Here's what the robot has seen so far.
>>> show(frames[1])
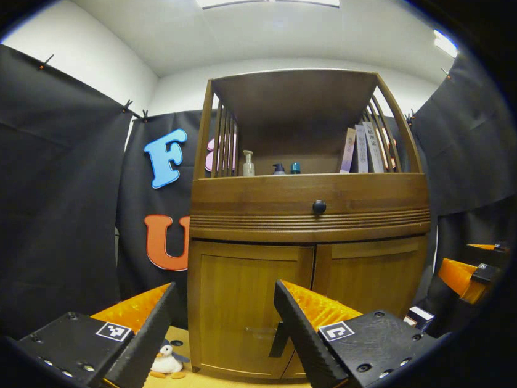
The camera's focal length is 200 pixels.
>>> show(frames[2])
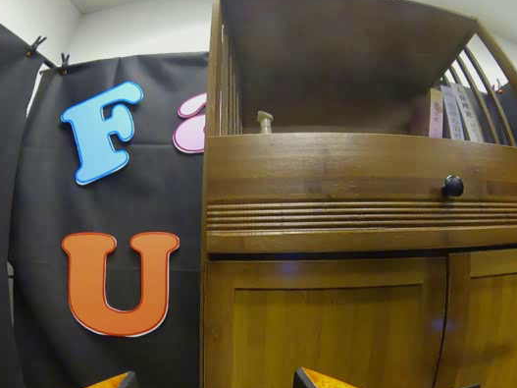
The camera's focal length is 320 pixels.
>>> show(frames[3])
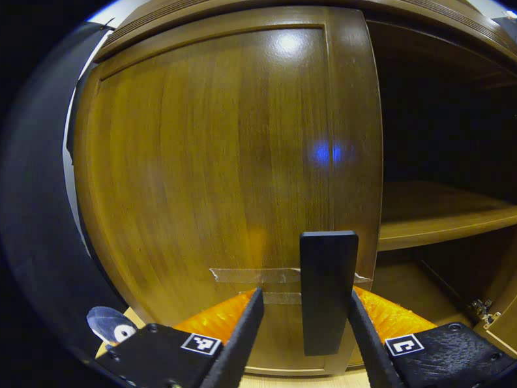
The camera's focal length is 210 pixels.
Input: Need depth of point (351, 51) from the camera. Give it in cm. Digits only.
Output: 8.8
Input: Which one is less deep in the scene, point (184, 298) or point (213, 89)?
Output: point (213, 89)
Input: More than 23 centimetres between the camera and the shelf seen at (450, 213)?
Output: Nope.
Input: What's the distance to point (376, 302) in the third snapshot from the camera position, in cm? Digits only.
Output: 8.8
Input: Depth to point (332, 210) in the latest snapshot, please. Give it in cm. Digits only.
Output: 11.6
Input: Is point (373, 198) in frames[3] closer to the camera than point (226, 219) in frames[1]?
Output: Yep.
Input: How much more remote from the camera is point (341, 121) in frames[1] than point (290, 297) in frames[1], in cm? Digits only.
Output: 58.0
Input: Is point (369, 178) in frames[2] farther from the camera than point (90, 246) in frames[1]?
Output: Nope.
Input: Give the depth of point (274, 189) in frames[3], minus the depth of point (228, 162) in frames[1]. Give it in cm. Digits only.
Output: -53.0
